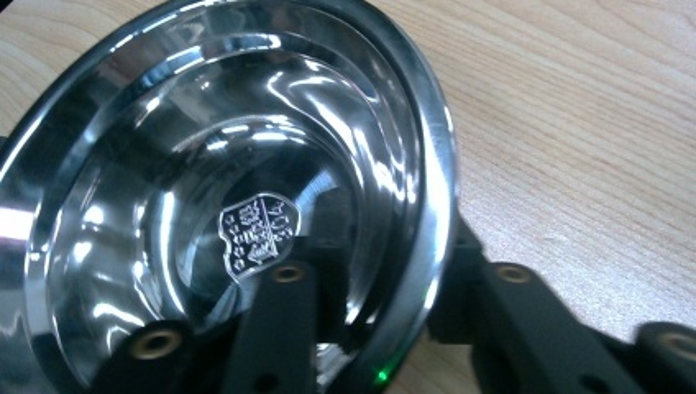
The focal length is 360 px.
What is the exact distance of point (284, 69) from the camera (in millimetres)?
109

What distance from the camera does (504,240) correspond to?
106mm

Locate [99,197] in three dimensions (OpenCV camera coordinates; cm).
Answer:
(-7.6, 0.0, 10.8)

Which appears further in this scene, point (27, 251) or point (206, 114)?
point (206, 114)

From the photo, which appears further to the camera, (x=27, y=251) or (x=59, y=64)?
(x=59, y=64)

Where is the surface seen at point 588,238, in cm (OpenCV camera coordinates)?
(6.8, 1.2, 10.0)

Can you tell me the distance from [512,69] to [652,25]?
46 millimetres

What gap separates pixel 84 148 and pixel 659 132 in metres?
0.171

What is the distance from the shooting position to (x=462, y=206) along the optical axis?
113 millimetres

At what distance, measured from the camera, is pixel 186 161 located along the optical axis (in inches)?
4.80

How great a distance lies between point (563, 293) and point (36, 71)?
281mm

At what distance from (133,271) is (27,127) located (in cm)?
4.8

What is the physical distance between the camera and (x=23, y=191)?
94 millimetres

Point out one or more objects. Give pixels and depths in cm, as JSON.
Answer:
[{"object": "bowl", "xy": [247, 164], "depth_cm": 11.9}]

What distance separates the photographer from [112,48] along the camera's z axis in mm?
103

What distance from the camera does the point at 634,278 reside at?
94mm

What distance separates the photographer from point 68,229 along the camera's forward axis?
100mm

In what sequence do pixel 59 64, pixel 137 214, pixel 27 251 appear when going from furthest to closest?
1. pixel 59 64
2. pixel 137 214
3. pixel 27 251
